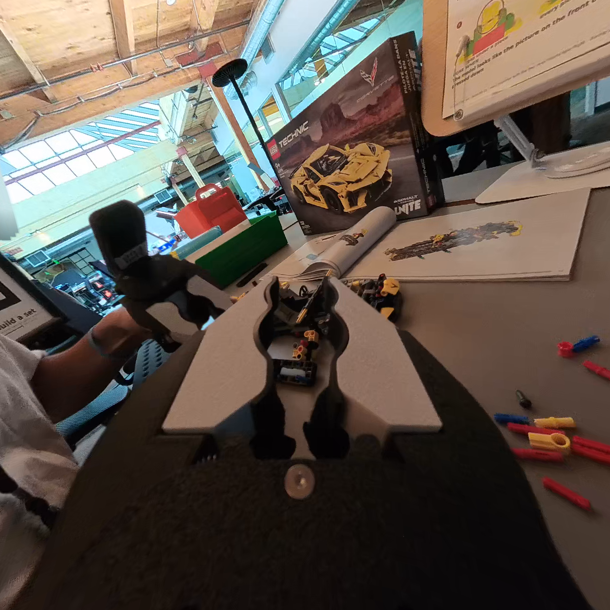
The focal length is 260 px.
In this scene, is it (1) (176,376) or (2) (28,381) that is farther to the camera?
(2) (28,381)

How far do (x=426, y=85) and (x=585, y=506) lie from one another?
51.4 cm

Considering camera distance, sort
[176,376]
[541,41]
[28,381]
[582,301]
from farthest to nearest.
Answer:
[28,381] > [541,41] > [582,301] > [176,376]

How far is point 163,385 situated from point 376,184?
1.752ft

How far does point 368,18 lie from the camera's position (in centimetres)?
371.8

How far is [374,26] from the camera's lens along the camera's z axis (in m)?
3.69

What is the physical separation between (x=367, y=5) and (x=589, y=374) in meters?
5.59

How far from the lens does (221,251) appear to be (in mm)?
672

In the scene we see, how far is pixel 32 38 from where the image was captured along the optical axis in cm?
304.6

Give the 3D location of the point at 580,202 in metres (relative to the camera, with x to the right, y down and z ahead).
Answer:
(0.313, -0.116, 0.291)

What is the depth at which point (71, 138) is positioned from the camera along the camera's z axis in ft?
15.88

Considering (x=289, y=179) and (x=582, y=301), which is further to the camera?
(x=289, y=179)

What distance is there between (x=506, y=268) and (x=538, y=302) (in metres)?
0.06

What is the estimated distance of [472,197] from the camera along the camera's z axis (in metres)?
0.45

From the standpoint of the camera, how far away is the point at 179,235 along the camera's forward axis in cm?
391.8

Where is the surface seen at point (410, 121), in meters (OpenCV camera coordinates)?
(0.166, -0.290, 0.405)

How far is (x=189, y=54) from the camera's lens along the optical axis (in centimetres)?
446.6
